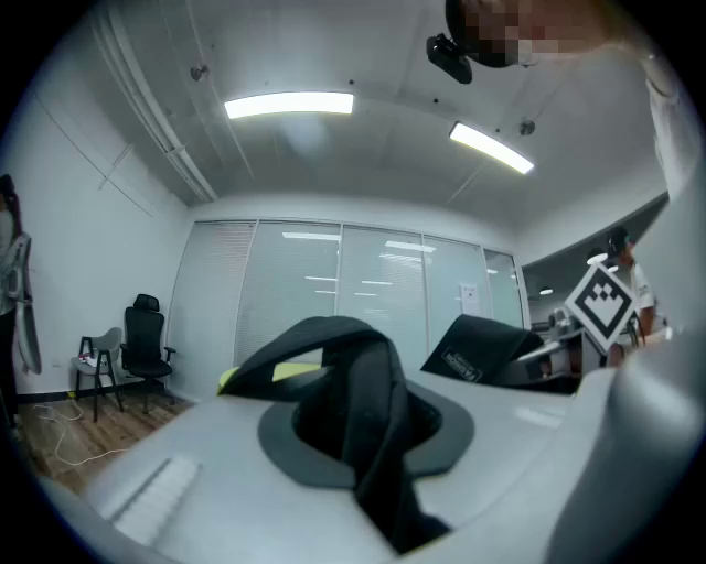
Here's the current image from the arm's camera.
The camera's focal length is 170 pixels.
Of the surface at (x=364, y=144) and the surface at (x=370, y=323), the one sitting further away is the surface at (x=364, y=144).
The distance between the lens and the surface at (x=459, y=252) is 7.2 ft.
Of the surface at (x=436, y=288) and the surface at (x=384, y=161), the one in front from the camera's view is the surface at (x=436, y=288).
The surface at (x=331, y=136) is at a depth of 6.3 ft.
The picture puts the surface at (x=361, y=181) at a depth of 7.6 ft.
